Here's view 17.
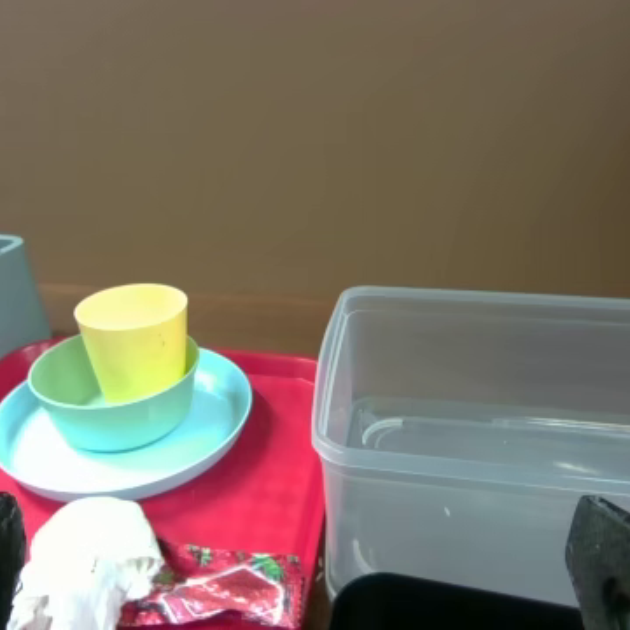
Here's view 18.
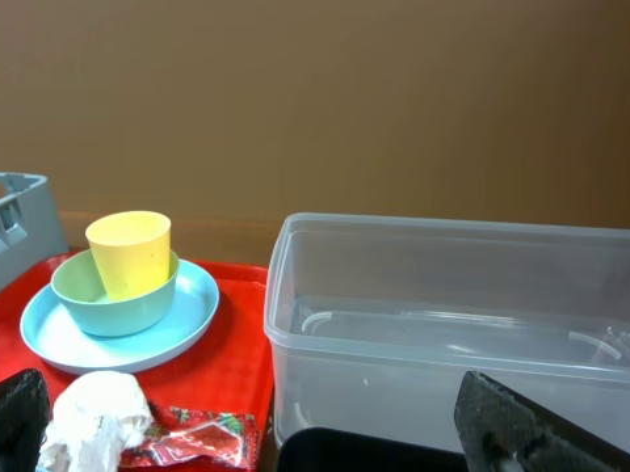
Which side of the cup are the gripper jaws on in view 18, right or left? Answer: Right.
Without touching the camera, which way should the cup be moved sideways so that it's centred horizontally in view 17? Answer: Right.
